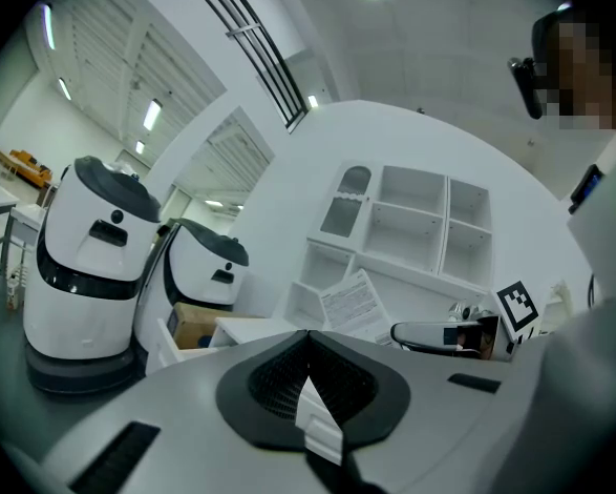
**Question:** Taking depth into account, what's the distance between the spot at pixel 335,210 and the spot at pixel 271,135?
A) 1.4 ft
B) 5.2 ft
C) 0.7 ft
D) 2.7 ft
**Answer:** B)

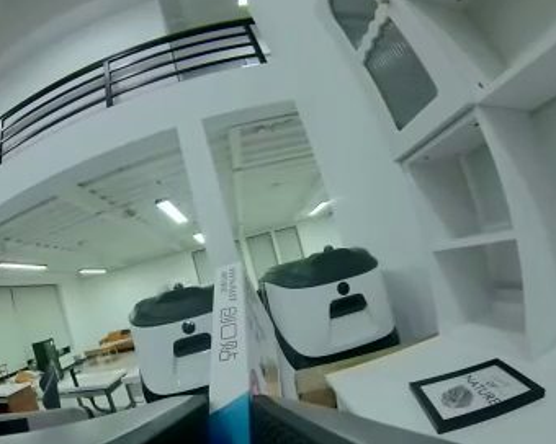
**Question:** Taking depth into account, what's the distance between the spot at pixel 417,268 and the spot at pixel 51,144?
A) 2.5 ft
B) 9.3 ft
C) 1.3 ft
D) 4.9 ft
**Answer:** B)

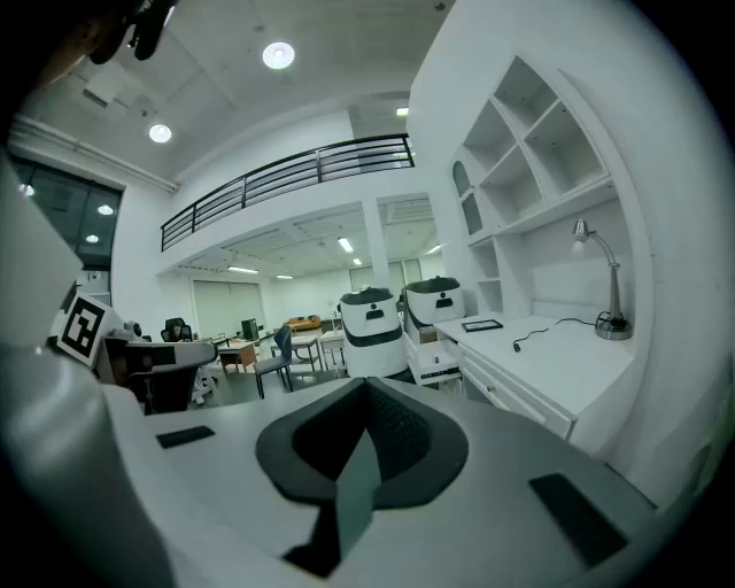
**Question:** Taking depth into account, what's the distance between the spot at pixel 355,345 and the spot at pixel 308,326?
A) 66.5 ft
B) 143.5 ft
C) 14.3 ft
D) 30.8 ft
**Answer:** C)

